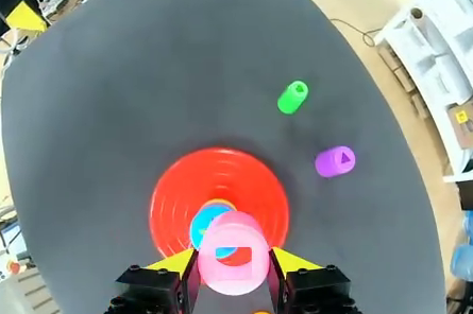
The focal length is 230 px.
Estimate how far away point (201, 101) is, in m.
0.290
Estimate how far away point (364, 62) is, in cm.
115.5
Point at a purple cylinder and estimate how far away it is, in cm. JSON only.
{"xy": [335, 161], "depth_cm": 24.7}
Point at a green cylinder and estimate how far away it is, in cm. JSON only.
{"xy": [290, 100], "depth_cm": 26.5}
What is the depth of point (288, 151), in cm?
29.2
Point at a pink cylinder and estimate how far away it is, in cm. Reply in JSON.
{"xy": [234, 229], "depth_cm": 10.2}
